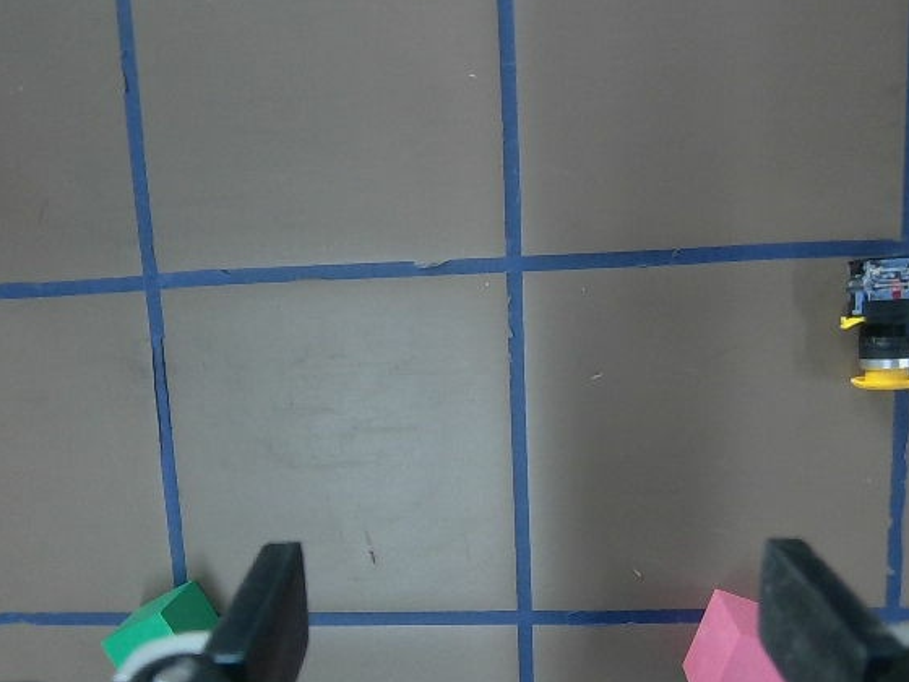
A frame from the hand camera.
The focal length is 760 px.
In a vertically flipped version of this photo, is the green cube seen at (184, 609) on the right or left? -> left
If the gripper swept sideways toward the green cube seen at (184, 609), which of its sides, right or left, would the gripper reach last, as seen from the camera? -> left
